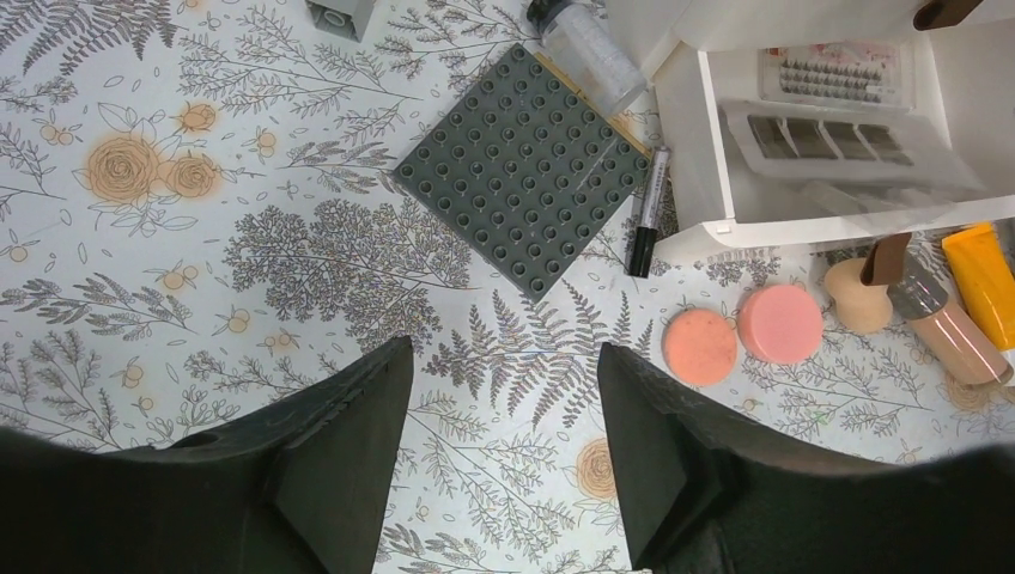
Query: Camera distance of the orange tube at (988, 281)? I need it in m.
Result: 0.376 meters
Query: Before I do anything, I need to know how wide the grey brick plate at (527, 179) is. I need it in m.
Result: 0.127 meters
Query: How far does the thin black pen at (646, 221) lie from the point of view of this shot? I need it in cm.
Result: 34.4 centimeters
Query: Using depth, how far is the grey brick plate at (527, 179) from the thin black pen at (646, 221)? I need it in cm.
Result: 8.5 centimeters
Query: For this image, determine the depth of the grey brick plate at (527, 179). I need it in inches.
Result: 13.4 inches
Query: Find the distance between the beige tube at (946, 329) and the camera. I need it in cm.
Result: 35.6 centimeters
